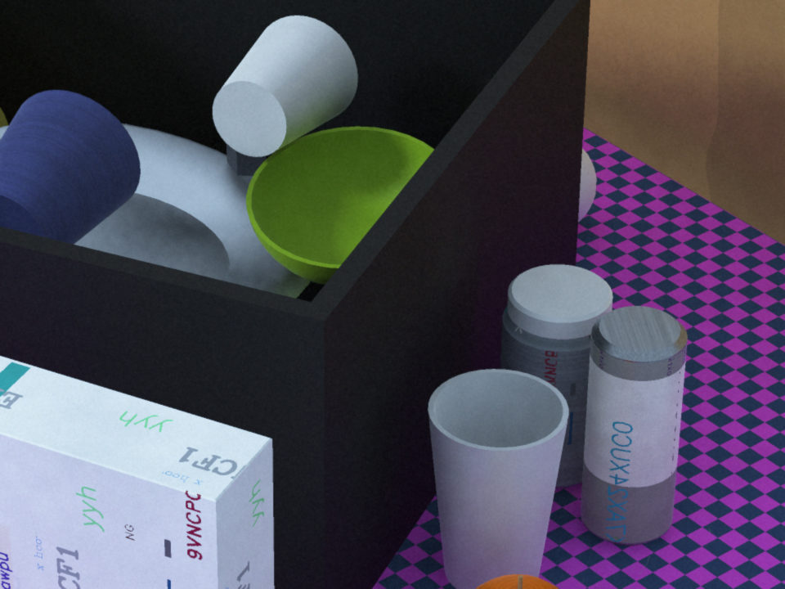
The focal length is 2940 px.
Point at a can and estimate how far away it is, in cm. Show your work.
Location: (633, 424)
Opposite edges: (623, 545), (641, 306)
Apparent size = √((641 - 623)² + (545 - 306)²) = 240 px
Physical size ≈ 14.0 cm
Distance = focal length × physical size / apparent size = 2940 × 14.0 / 240 = 171.5 cm
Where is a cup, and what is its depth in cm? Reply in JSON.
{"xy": [65, 166], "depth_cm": 166.1}
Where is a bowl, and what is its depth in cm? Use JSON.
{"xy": [329, 194], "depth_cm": 178.0}
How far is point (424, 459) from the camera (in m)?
1.678
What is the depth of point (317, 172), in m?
1.779
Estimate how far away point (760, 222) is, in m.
2.018
